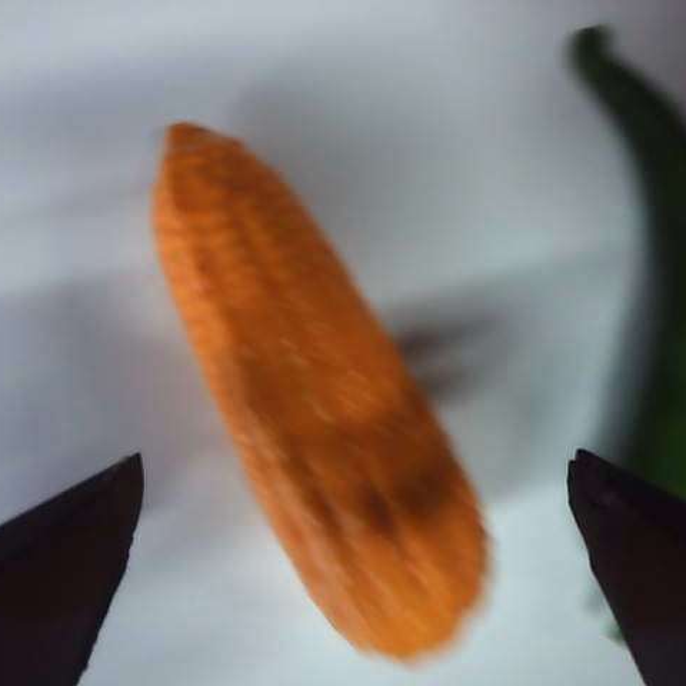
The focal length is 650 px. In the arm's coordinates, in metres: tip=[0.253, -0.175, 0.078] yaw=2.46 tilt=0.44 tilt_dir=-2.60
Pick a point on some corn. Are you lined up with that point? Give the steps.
Corn: at (320, 415)
Spot straight below the gripper: (327, 446)
Gap right in the picture ≈ -0.007 m
Gap up in the picture ≈ 0.012 m
Picture right, in the arm's axes = (cos(yaw), sin(yaw)) = (cos(2.46), sin(2.46)) = (-0.777, 0.630)
Picture up, in the arm's axes = (-sin(yaw), cos(yaw)) = (-0.630, -0.777)
Move = gap right × picture right + gap up × picture up = -0.007 × (-0.777, 0.630) + 0.012 × (-0.630, -0.777) = (-0.002, -0.014) m
Target = tip + move = (0.253, -0.175) + (-0.002, -0.014) = (0.251, -0.189) m
Distance to move = √((-0.002)² + (-0.014)²) = 0.014 m
Lined up (within 0.02 m)? 0.014 < 0.02, so yes
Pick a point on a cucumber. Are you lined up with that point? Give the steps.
Cucumber: at (683, 315)
Spot straight below the gripper: (327, 446)
Gap right in the picture ≈ 0.103 m
Gap up in the picture ≈ 0.037 m
Picture right, in the arm's axes = (cos(yaw), sin(yaw)) = (cos(2.46), sin(2.46)) = (-0.777, 0.630)
Picture up, in the arm's axes = (-sin(yaw), cos(yaw)) = (-0.630, -0.777)
Move = gap right × picture right + gap up × picture up = 0.103 × (-0.777, 0.630) + 0.037 × (-0.630, -0.777) = (-0.103, 0.036) m
Target = tip + move = (0.253, -0.175) + (-0.103, 0.036) = (0.150, -0.139) m
Distance to move = √((-0.103)² + 0.036²) = 0.109 m
Lined up (within 0.02 m)? 0.109 ≥ 0.02, so no
